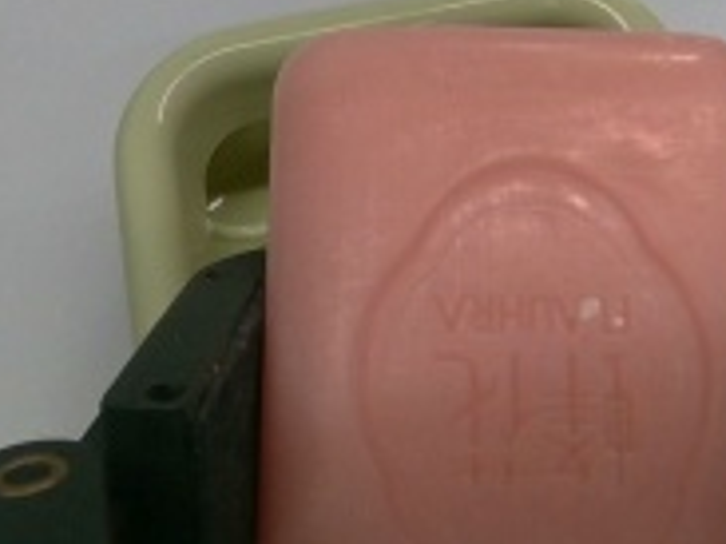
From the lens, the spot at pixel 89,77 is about one hundred sixty-four millimetres away.
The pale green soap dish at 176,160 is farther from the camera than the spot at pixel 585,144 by forty-six millimetres.
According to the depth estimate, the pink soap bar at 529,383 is seventy-five millimetres from the camera.
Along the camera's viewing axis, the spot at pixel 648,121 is eighty millimetres out.
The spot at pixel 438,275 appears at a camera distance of seventy-seven millimetres.
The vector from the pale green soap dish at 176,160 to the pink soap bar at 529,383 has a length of sixty-nine millimetres.
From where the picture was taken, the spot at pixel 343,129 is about eighty millimetres away.
